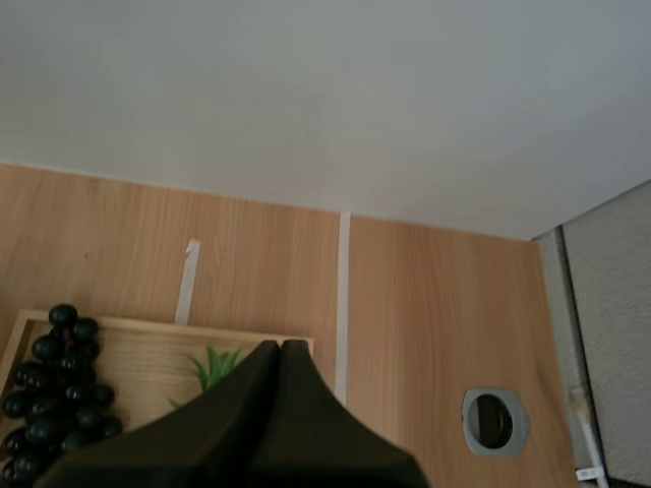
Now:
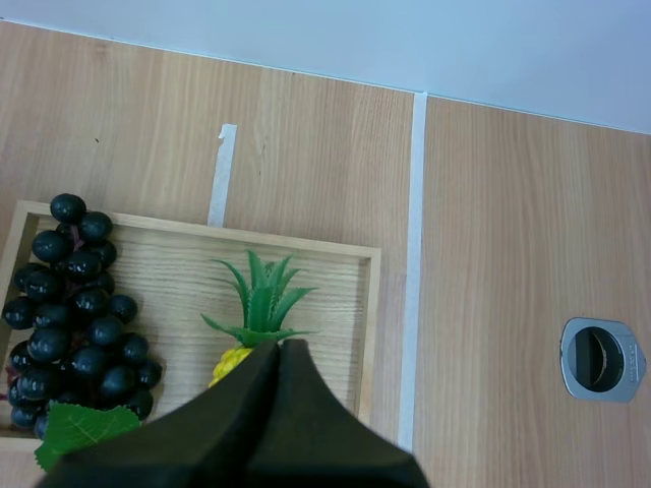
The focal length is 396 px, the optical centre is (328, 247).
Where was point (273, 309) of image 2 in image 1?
hidden
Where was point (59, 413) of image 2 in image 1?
out of view
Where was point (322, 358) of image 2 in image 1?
hidden
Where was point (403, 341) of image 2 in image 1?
hidden
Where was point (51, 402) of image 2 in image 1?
out of view
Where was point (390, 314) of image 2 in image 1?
hidden
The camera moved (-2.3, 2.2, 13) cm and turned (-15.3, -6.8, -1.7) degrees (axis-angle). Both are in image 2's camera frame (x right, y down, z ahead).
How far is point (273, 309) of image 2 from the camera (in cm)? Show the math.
Same point in image 1: hidden, so can't triangulate
Depth ≈ 24.9 cm
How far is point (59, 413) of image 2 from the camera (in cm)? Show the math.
Same point in image 1: out of view, so can't triangulate
Depth ≈ 21.5 cm
